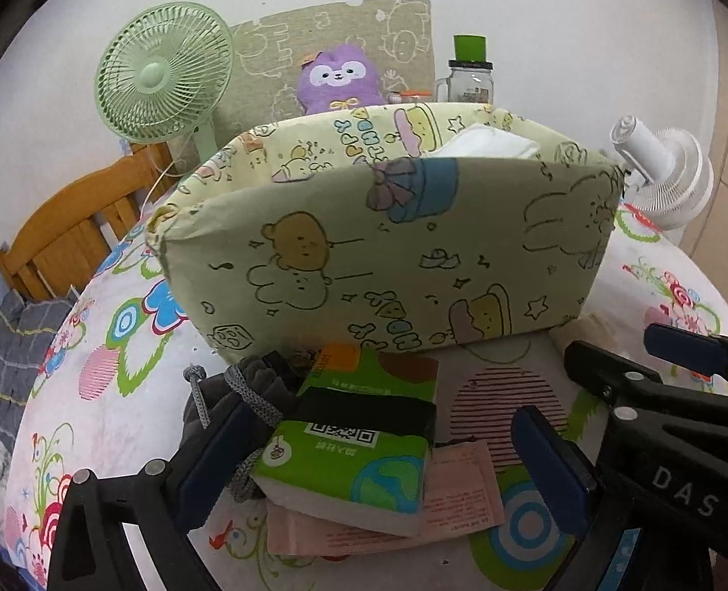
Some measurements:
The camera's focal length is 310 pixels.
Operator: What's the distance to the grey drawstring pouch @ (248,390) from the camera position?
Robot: about 4.2 inches
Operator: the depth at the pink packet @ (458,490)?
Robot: about 3.8 inches
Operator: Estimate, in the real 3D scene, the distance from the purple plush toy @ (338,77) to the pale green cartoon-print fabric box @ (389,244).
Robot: about 17.4 inches
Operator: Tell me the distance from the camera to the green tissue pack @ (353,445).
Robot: about 3.4 inches
